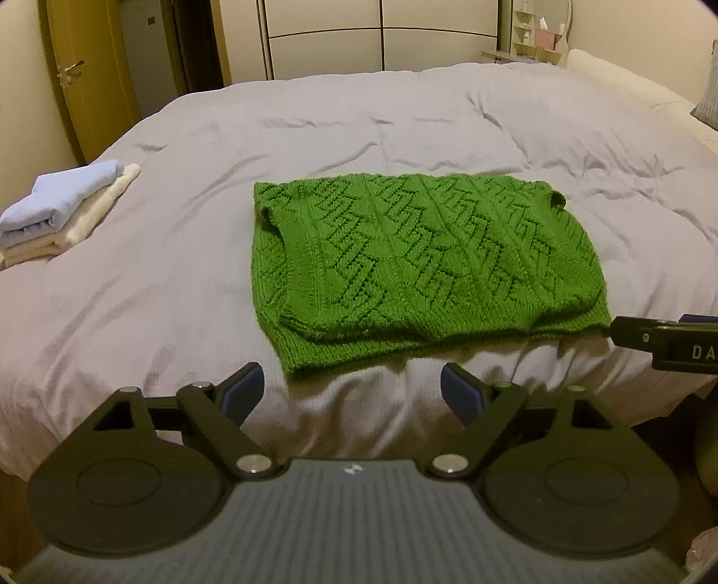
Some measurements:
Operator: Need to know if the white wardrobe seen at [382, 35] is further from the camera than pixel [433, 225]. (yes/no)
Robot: yes
